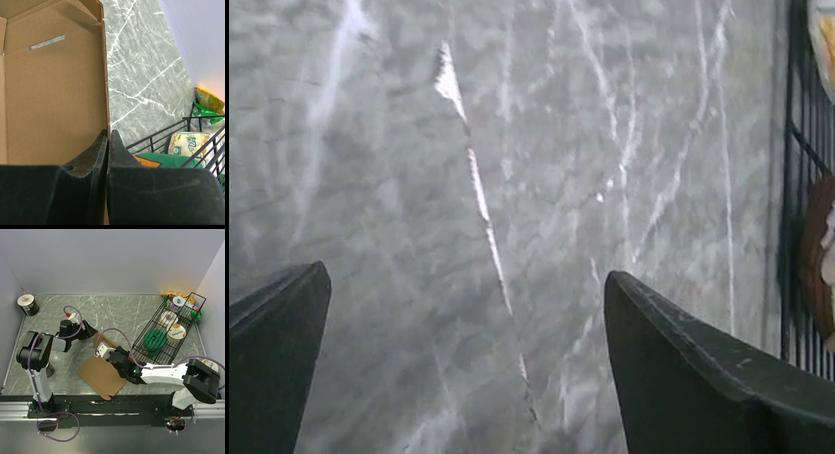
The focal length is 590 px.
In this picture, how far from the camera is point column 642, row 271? 279 mm
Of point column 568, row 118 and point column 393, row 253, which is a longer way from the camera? point column 568, row 118
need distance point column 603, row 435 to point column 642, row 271 76 mm
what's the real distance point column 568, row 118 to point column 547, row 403 116 mm
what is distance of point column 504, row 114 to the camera 221 mm
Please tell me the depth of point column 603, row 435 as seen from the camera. 246 mm
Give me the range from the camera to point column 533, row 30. 239 mm
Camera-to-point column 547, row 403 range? 223 mm
